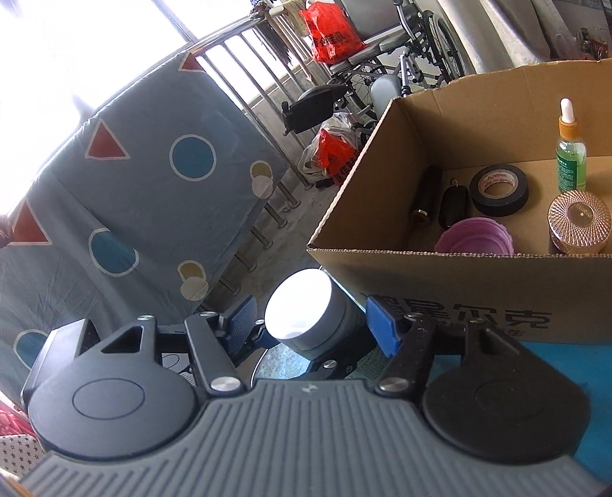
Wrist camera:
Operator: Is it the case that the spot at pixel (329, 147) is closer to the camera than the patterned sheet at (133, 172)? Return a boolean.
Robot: false
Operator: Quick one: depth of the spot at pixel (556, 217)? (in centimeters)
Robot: roughly 17.5 centimeters
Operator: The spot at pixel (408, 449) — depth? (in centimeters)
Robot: roughly 4.0 centimeters
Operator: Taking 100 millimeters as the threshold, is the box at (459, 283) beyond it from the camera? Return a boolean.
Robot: true
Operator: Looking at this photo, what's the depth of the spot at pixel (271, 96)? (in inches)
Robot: roughly 62.9 inches
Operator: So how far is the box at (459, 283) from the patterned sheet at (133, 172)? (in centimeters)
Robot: roughly 127.2 centimeters
